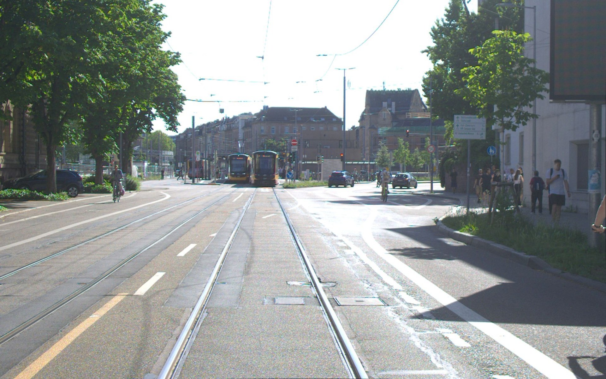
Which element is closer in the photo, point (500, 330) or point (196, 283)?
point (500, 330)

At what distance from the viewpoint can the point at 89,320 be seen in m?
11.1

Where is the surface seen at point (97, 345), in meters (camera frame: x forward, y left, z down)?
(9.47, 1.78, 1.39)

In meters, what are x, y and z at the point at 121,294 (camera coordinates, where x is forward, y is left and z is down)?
(13.56, 2.25, 1.35)

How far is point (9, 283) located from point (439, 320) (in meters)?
6.42

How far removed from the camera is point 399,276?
54.0 feet

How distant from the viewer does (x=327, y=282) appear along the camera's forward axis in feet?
51.1

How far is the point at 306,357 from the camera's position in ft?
29.7

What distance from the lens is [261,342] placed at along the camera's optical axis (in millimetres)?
9873

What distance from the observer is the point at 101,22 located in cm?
3704

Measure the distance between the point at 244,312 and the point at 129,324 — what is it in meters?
1.54

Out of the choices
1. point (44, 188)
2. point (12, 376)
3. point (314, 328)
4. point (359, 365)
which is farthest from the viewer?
point (44, 188)

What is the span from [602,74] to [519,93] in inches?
306

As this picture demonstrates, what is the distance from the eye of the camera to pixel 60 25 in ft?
132

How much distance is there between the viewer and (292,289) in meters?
14.4

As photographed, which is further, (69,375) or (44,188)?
(44,188)

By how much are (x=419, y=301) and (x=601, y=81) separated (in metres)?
7.72

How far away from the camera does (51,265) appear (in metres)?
17.6

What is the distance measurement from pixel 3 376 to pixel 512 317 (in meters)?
6.11

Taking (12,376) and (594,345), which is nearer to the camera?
(12,376)

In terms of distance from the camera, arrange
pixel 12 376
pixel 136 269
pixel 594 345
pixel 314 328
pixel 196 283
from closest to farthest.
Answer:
pixel 12 376
pixel 594 345
pixel 314 328
pixel 196 283
pixel 136 269

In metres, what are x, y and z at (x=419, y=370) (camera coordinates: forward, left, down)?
(8.50, -0.93, 1.44)

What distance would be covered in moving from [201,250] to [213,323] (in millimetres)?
9694
